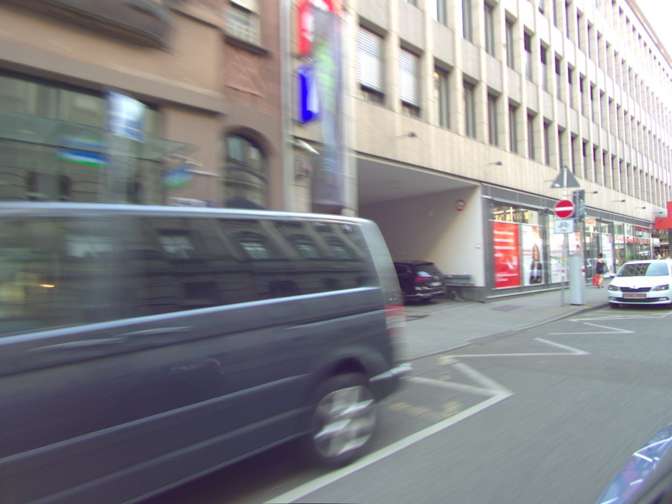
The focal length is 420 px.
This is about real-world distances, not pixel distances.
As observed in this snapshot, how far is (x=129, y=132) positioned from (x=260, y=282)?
2735 mm

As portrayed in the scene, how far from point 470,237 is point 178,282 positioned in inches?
551

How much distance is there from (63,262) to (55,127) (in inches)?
204

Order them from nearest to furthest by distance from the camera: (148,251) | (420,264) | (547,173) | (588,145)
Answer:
(148,251) < (420,264) < (547,173) < (588,145)

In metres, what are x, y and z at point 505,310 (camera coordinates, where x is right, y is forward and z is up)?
(5.18, 13.17, -1.73)

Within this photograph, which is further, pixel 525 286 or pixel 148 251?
pixel 525 286

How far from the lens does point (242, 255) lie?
285cm

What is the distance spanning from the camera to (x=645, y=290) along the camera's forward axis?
13.0 m

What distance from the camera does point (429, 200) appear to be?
16.5 meters

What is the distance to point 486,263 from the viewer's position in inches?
582

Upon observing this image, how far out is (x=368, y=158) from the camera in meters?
11.0

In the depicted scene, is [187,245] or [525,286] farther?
[525,286]

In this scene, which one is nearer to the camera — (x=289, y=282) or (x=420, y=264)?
(x=289, y=282)

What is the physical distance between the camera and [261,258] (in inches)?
111

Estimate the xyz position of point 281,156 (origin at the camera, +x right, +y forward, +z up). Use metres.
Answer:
(-1.19, 8.91, 1.98)

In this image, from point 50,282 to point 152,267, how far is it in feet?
1.74

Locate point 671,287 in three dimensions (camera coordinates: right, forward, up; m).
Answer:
(9.85, 12.86, -0.99)

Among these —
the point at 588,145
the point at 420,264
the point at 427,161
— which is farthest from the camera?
the point at 588,145

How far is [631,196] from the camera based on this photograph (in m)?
27.9

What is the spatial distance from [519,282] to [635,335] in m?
8.11

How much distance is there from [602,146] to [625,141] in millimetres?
4866

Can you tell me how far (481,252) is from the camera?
14920 millimetres

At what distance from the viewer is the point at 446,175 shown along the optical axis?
1342 cm
